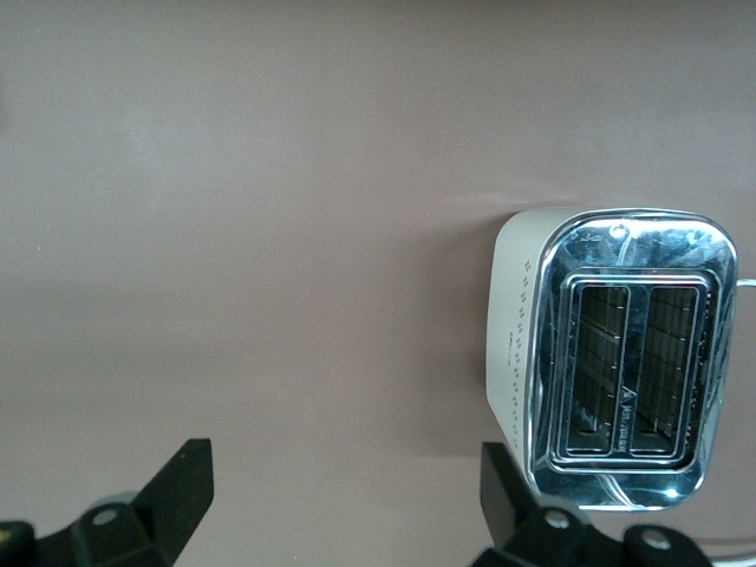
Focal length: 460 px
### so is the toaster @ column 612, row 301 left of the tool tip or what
no

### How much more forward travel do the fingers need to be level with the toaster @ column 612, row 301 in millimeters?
For the fingertips to be even with the toaster @ column 612, row 301, the arm must advance 194 millimeters.

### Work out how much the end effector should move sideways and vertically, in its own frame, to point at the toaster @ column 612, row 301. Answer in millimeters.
Aligning the claw with the toaster @ column 612, row 301 in the gripper frame takes 194 millimeters right and 24 millimeters up.

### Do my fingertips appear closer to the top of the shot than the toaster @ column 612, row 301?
No.

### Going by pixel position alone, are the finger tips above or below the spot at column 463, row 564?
The finger tips appear above the spot at column 463, row 564 in the 2D image.

